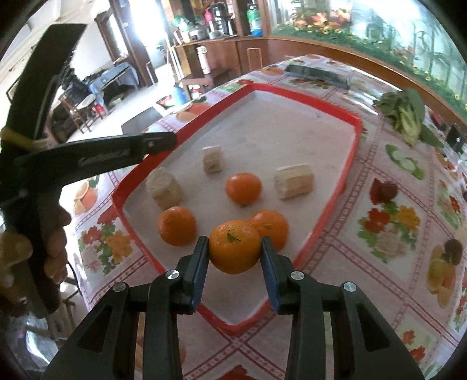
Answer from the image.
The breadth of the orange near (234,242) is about 3.2cm.
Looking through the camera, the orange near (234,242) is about 10.2cm away.
